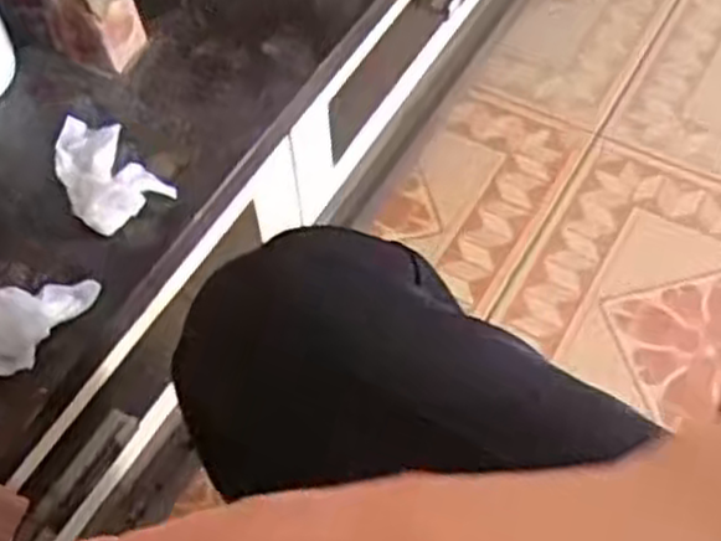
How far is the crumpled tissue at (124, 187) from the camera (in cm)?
64.9
